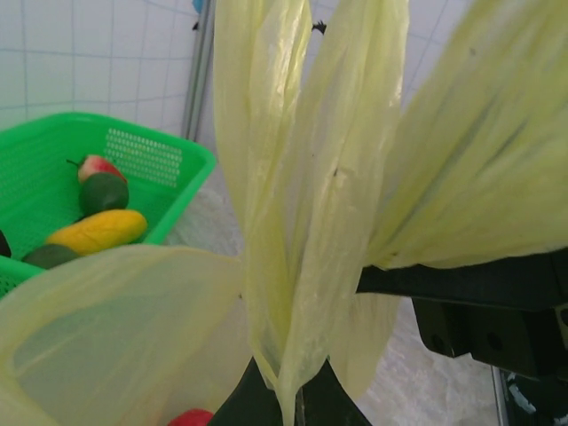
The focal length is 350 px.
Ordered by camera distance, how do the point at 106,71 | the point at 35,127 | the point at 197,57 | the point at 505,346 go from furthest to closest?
the point at 197,57, the point at 106,71, the point at 35,127, the point at 505,346

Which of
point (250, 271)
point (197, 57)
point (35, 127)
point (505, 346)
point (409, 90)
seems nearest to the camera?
point (250, 271)

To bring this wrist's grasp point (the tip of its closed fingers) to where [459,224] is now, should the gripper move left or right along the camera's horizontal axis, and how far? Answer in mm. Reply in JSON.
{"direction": "right", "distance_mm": 41}

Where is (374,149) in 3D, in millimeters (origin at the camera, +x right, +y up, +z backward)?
(20, 15, -78)

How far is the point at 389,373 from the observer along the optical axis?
428mm

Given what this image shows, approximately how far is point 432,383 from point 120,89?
0.693 meters

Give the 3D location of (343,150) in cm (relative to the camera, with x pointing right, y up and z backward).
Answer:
(1.3, 1.4, -7.7)

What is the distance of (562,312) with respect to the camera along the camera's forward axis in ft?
0.337

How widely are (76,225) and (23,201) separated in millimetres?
134

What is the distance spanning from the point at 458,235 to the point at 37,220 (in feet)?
1.760

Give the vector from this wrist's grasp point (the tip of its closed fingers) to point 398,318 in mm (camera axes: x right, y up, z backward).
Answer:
(173, -122, -425)

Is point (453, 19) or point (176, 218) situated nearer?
point (176, 218)

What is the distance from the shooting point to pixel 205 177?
52.5cm

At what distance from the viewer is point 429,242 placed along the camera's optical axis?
3.39 inches

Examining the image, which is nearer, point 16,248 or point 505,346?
point 505,346

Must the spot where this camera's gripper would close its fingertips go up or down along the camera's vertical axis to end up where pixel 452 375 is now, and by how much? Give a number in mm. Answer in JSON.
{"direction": "down", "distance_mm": 178}

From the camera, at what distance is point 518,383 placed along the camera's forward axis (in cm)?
44.2

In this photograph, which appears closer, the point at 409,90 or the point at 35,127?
the point at 35,127

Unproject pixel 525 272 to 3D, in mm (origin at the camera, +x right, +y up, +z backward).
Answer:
(65, -15, -93)

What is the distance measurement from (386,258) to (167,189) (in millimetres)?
578

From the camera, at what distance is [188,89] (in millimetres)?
810

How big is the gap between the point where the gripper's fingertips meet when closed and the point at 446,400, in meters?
0.423

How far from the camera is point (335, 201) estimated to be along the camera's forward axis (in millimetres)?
77

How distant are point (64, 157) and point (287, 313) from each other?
0.595 meters

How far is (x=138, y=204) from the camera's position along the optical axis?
22.33 inches

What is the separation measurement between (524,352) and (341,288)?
3.22 inches

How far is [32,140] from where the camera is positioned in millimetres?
487
